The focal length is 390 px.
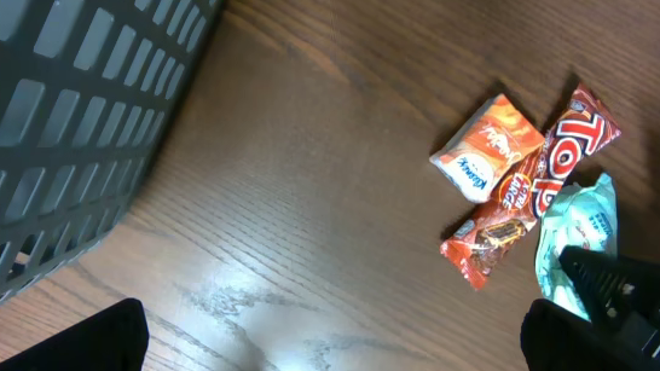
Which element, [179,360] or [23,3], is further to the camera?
[179,360]

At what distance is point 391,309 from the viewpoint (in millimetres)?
342

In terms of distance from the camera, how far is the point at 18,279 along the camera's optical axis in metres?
0.196

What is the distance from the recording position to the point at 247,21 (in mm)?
326

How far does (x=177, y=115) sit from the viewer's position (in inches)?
13.06

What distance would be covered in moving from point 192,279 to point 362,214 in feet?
0.516

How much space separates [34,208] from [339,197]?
21.3 centimetres

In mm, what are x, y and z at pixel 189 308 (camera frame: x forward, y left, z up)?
(343, 123, -108)

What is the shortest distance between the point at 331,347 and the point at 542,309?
0.286 meters

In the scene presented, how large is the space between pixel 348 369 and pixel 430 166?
0.629ft

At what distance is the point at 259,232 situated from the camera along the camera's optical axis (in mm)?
338

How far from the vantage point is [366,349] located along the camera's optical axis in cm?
34.5

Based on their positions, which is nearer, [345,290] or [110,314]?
[110,314]

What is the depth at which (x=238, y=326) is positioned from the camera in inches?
13.54

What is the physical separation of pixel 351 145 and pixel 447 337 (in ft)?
0.617

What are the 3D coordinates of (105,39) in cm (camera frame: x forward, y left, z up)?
(16.9, 9.7, 6.4)

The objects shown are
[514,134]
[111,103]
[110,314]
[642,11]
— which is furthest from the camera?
[642,11]

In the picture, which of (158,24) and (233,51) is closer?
(158,24)

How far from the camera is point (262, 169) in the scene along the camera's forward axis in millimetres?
334

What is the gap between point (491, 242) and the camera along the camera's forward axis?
312 millimetres

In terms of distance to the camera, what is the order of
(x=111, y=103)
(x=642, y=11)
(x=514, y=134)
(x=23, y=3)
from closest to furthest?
(x=23, y=3) → (x=111, y=103) → (x=514, y=134) → (x=642, y=11)

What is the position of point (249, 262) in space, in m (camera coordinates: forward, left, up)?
(0.340, 0.069, -0.067)
